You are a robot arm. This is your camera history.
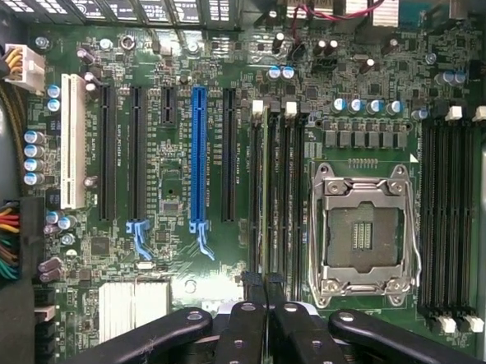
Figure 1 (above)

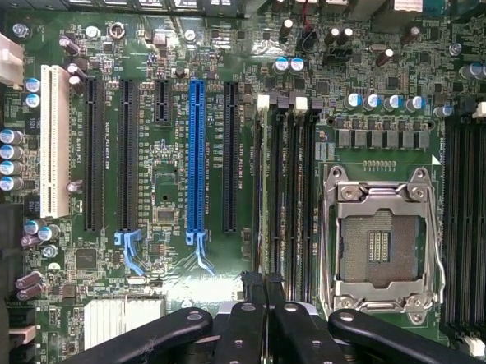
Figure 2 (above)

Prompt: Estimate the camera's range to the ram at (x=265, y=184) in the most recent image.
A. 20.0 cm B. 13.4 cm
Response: A

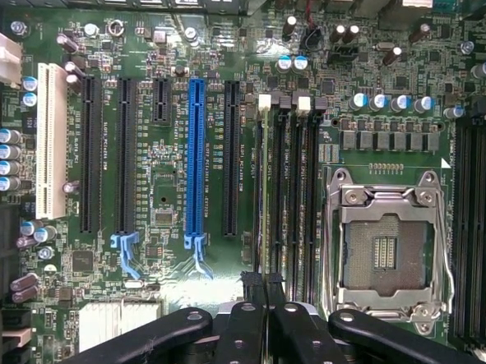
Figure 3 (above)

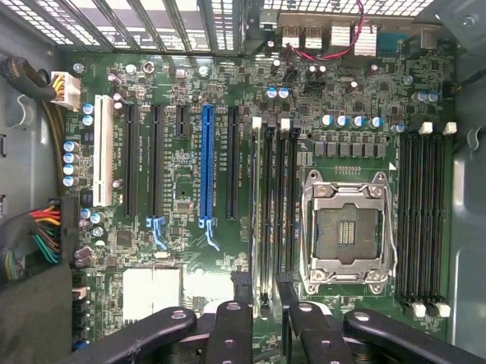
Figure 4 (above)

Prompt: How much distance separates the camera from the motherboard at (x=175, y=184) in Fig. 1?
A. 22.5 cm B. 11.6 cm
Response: A

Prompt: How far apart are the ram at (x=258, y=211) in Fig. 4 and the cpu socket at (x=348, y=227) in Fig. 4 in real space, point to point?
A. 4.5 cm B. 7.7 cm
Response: B

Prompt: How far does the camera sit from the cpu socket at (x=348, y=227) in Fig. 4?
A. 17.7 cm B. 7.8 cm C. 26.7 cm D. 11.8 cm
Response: C

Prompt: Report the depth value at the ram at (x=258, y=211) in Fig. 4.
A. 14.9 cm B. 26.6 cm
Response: B

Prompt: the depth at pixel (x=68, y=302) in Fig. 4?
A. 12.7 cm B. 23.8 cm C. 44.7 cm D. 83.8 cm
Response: B

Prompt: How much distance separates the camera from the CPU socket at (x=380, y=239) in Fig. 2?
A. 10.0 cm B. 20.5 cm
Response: B

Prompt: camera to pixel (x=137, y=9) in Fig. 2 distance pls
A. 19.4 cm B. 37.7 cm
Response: A

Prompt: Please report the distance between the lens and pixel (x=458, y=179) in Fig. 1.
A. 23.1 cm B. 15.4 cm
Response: A

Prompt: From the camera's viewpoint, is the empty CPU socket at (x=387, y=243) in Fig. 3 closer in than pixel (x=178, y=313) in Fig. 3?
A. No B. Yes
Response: A

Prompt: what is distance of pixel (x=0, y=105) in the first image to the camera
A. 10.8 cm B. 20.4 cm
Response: B

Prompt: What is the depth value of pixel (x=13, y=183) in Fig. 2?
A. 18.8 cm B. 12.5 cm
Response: A

